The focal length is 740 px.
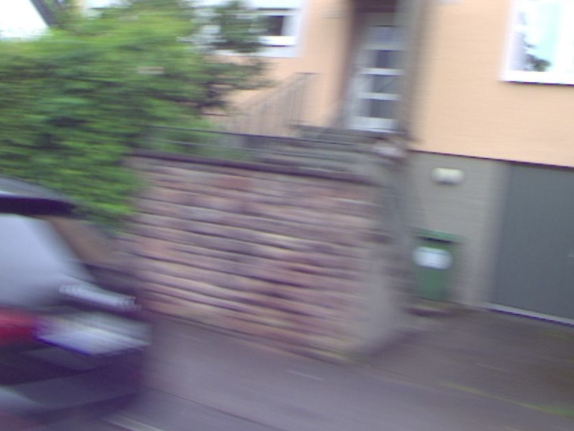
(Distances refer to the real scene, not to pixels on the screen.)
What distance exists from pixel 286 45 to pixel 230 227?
630 cm

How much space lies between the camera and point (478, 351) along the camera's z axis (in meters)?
8.88

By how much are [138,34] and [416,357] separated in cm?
483

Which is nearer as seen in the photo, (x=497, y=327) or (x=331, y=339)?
(x=331, y=339)

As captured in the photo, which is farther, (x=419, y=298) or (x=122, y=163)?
(x=419, y=298)

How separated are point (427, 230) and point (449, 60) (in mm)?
2757

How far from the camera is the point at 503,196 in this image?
37.9ft

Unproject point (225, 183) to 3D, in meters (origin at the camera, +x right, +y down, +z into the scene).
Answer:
(-0.65, -0.33, 7.77)

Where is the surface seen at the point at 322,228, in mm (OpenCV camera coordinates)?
(331, 122, 7295)

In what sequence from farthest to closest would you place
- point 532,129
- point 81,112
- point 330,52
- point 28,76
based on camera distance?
point 330,52, point 532,129, point 28,76, point 81,112

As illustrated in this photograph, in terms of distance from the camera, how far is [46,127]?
27.9 ft

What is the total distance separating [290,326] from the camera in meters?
7.43

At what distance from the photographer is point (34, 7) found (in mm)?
27020

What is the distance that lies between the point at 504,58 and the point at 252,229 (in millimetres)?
5958

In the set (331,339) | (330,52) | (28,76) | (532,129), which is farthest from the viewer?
(330,52)

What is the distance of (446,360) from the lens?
8.20 m

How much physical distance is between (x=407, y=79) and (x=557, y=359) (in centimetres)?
449

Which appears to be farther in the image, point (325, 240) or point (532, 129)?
point (532, 129)

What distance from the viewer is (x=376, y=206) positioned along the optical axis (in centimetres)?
786

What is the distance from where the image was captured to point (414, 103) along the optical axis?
11.8m

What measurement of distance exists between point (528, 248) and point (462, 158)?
1.64 meters

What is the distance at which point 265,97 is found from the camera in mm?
12143

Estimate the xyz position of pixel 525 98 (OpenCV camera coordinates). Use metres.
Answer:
(3.57, -1.70, 11.47)
